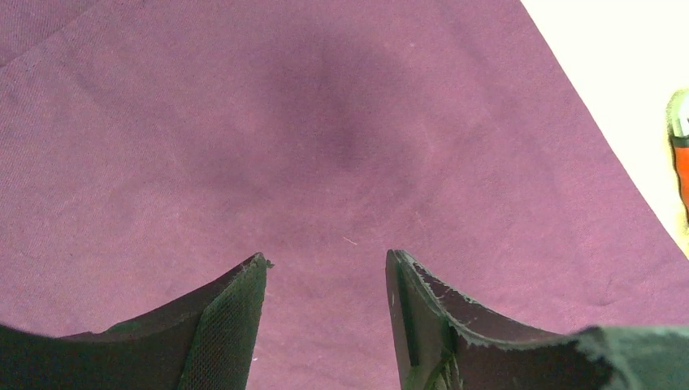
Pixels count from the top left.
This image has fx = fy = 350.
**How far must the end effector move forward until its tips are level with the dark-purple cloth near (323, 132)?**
6.8 cm

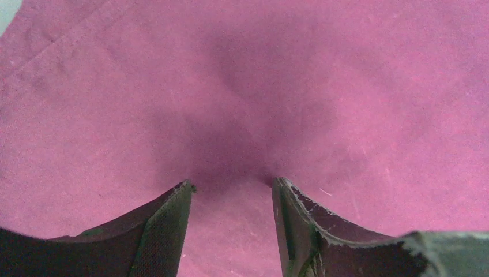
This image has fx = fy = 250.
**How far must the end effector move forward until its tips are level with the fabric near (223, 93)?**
3.4 cm

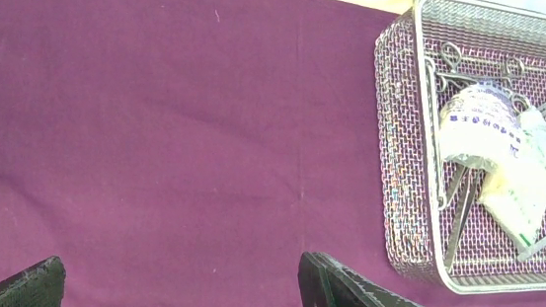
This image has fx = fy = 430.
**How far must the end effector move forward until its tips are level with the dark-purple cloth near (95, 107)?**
18.3 cm

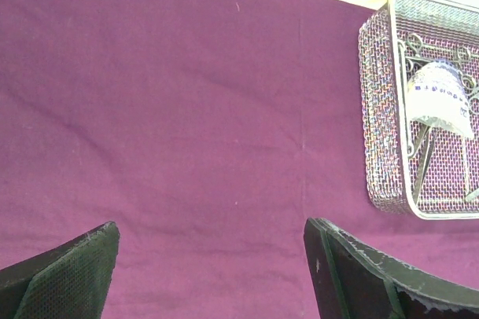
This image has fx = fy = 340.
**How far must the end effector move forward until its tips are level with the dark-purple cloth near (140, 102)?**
18.3 cm

